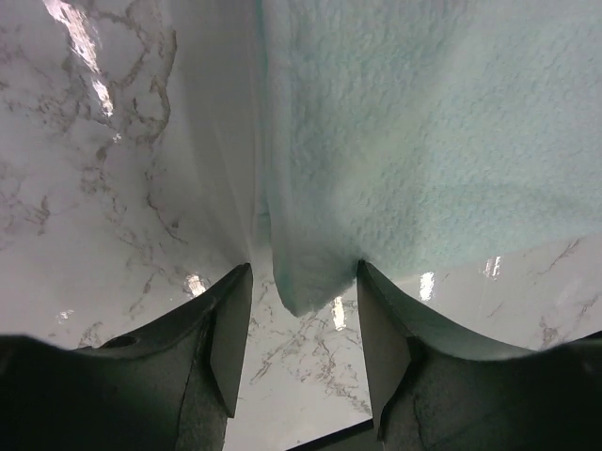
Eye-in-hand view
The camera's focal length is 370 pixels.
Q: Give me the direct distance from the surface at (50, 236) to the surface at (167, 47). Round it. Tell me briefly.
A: Close to 7 cm.
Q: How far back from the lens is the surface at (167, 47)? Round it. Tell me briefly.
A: Depth: 10 cm.
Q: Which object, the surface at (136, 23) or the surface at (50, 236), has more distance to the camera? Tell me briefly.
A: The more distant is the surface at (50, 236).
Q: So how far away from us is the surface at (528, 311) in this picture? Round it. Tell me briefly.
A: The surface at (528, 311) sits about 24 cm away.
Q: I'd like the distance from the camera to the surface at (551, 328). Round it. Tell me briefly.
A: 26 cm.
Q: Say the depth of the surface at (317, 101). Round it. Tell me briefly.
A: Its depth is about 12 cm.
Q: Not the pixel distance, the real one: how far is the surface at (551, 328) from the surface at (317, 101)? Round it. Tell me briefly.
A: That's roughly 26 cm.
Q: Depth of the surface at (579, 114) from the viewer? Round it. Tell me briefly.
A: 15 cm from the camera.
